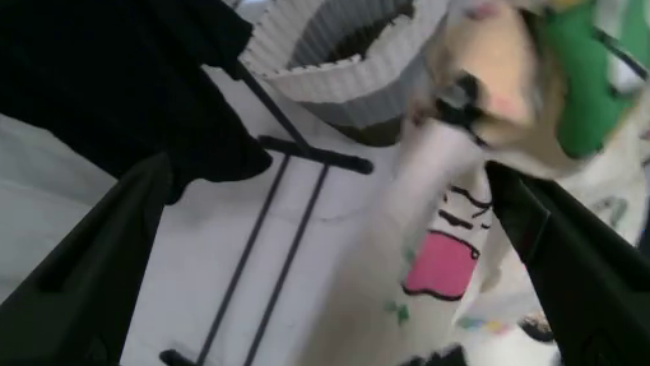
The surface at (300, 301) closer than the surface at (385, 54)? Reply YES or NO. Answer: NO
Tell me how much more distant the surface at (389, 160) is than the surface at (426, 29). (in cm) Answer: 30.9 cm
I'd like the distance from the camera to the surface at (272, 341). (in cm) Answer: 112.5 cm
In this image, is the surface at (421, 3) over 200 cm away from the camera? Reply YES or NO. Answer: NO
The surface at (152, 291) — depth in cm? Answer: 131.2 cm
What is the direct line distance between the surface at (152, 291) and the surface at (272, 341) in cm? Answer: 46.4 cm
